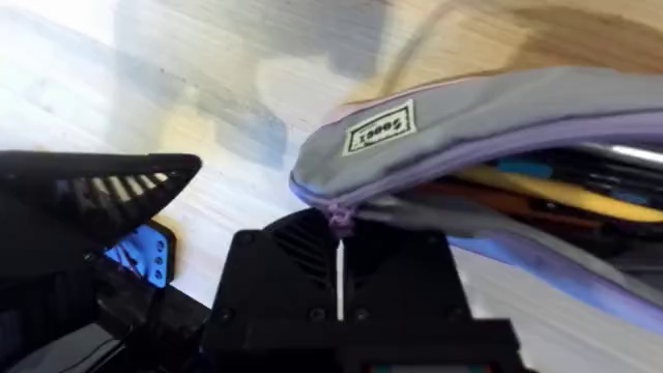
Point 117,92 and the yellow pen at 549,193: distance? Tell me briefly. approx 32.8 cm
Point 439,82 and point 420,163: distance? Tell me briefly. approx 6.9 cm
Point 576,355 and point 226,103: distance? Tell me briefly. approx 29.3 cm
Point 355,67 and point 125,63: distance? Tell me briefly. approx 19.7 cm
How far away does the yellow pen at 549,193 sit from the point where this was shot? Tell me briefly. 17.2 cm, roughly.
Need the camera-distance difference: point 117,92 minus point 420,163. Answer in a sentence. Point 117,92 is farther by 15.4 cm.
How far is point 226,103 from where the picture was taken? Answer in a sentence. The depth is 27.9 cm.
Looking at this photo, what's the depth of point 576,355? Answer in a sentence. I'd estimate 24.4 cm.
